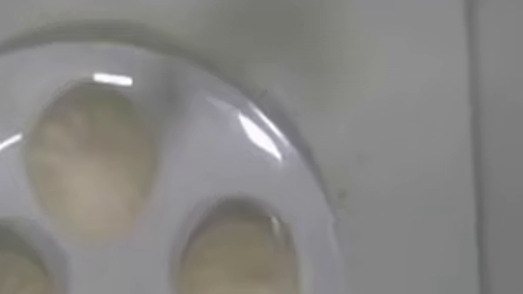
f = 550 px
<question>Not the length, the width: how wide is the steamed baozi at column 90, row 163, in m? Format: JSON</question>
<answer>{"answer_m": 0.086}</answer>
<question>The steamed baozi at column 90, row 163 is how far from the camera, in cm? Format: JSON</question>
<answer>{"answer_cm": 33.2}</answer>
